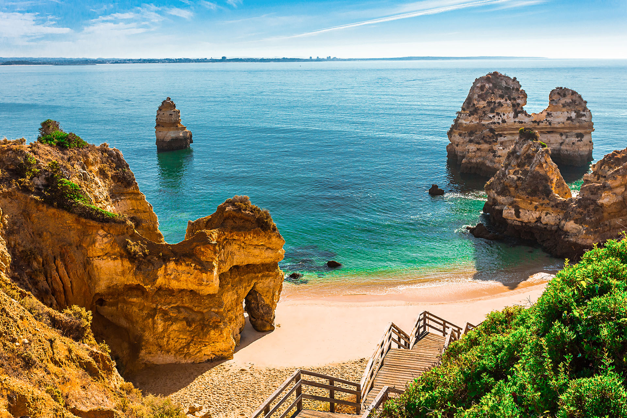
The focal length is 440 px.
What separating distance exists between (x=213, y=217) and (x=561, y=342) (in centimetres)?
1902

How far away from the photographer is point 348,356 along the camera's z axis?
2527 cm

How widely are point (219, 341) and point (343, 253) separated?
22.2 meters

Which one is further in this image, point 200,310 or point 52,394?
point 200,310

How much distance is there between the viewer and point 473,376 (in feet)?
36.5

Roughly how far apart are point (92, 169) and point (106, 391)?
44.9 ft

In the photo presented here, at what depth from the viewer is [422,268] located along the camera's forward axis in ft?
135

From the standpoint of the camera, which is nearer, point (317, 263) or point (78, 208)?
point (78, 208)

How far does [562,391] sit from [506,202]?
39.6 m

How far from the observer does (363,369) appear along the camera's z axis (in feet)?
76.6

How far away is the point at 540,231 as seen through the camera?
143ft

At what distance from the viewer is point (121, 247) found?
20234 millimetres

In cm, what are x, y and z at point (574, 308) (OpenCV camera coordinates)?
(585, 222, 993)

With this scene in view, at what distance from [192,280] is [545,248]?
35273 millimetres

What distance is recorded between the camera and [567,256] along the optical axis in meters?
40.2

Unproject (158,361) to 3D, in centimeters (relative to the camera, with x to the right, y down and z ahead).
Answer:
(-770, 760, 2206)

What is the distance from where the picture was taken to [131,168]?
77.2 m

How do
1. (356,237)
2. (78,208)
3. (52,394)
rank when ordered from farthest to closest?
(356,237)
(78,208)
(52,394)

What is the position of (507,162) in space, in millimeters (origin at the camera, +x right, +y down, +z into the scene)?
(21004, -5061, 47875)

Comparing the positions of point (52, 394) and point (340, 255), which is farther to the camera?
point (340, 255)

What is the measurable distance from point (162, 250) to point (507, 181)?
3620 cm

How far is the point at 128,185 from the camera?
87.6 ft

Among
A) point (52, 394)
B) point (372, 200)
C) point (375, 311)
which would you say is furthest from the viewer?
point (372, 200)
